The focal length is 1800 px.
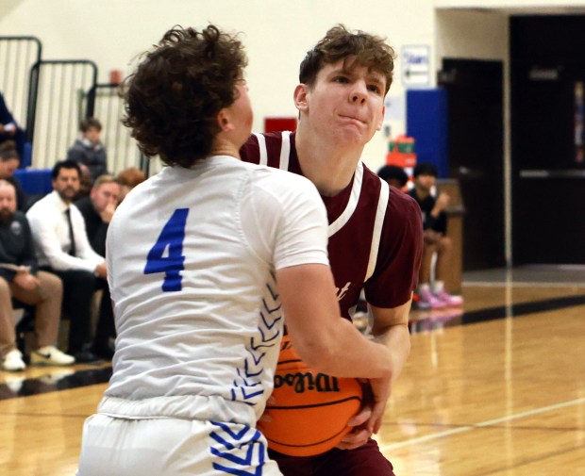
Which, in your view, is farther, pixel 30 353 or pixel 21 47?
pixel 21 47

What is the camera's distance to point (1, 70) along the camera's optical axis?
21.8m

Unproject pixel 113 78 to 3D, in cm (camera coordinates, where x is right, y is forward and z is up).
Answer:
(-211, 2123, 188)

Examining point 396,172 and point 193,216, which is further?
point 396,172

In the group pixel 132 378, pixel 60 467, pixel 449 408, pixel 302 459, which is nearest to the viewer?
pixel 132 378

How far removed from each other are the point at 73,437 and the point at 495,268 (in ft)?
49.5

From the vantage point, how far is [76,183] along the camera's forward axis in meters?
12.8

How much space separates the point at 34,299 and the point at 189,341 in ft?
30.3

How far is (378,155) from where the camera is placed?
20.3 metres

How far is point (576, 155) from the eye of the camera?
23.1 metres

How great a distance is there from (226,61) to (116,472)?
709mm

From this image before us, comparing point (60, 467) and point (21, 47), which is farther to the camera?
point (21, 47)

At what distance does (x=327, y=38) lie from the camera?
4160 millimetres

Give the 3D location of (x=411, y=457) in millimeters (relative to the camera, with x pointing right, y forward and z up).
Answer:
(510, 7702, -940)

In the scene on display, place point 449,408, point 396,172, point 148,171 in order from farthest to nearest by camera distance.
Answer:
point 148,171
point 396,172
point 449,408

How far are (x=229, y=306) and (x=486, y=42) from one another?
19.4 metres

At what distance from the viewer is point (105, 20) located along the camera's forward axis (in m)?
21.6

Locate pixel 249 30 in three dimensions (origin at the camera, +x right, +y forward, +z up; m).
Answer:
(-0.50, 21.16, 2.44)

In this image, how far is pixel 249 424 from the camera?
3004 millimetres

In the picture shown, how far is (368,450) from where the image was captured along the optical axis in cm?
401

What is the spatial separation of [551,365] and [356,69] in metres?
7.93

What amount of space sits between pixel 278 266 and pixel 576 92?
20492mm

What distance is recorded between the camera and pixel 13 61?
71.6 feet
